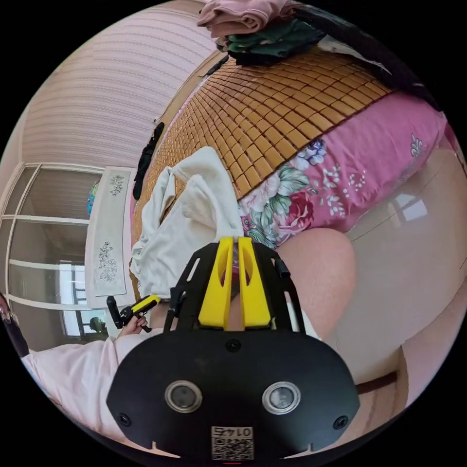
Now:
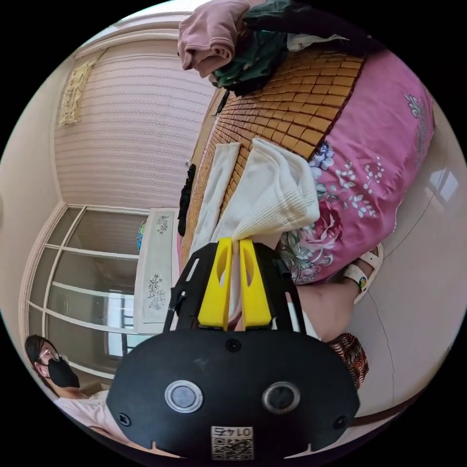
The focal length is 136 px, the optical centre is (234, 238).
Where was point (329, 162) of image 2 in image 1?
[318, 159]
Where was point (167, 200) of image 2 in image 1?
[125, 159]
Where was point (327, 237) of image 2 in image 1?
[297, 225]
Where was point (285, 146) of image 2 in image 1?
[277, 129]
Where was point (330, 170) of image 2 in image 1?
[318, 166]
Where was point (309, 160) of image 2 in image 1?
[299, 150]
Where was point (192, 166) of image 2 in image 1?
[161, 124]
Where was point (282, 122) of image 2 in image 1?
[281, 106]
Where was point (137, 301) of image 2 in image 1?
[89, 272]
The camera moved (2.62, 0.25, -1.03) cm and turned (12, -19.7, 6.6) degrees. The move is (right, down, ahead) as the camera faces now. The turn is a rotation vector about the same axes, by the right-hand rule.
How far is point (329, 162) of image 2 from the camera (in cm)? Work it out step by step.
In image 1: (318, 159)
Lens distortion: too large to triangulate
Depth by eye ≈ 12.1 cm
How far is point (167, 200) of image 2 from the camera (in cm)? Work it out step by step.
In image 1: (125, 159)
Lens distortion: too large to triangulate
Depth by eye ≈ 182.9 cm
